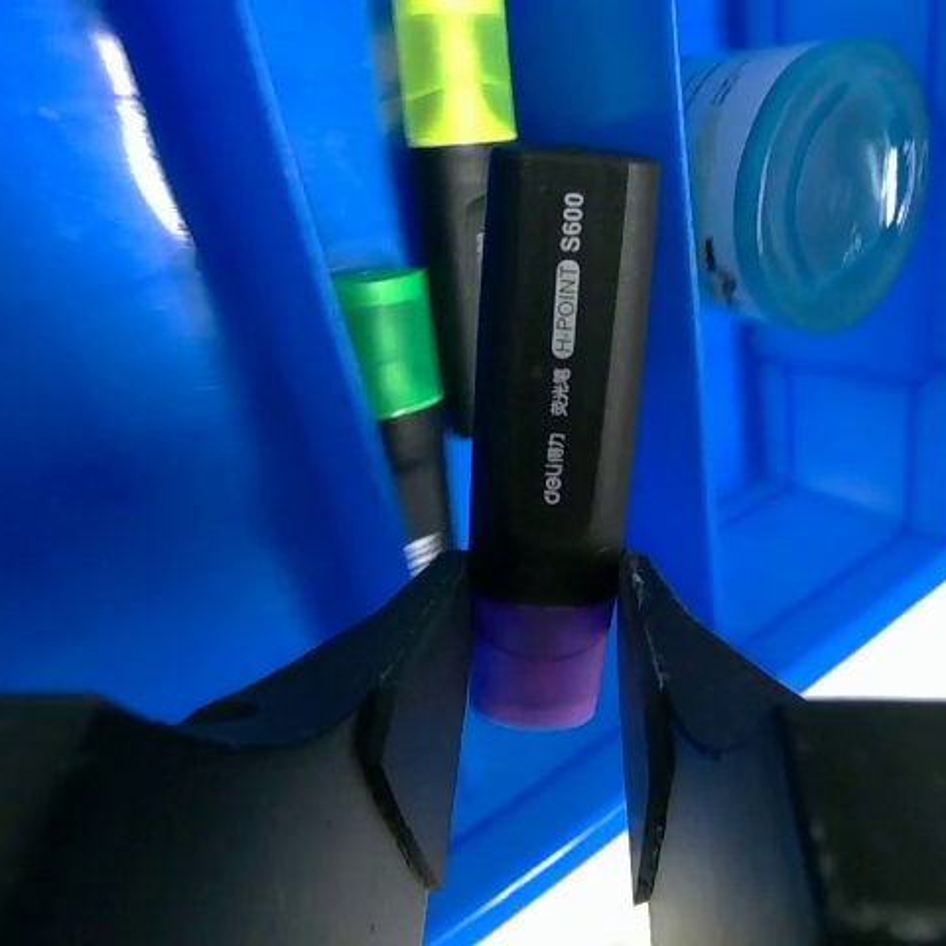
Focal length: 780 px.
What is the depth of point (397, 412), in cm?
18.2
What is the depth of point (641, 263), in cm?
11.6
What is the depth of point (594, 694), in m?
0.145
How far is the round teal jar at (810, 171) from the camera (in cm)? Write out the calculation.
Real size ≈ 6.3 cm
Edges: (800, 46), (823, 333)
Size in pixels = √((823 - 800)² + (333 - 46)²) = 288 px
Distance = focal length × real size / size in pixels = 780 × 6.3 / 288 = 17.1 cm
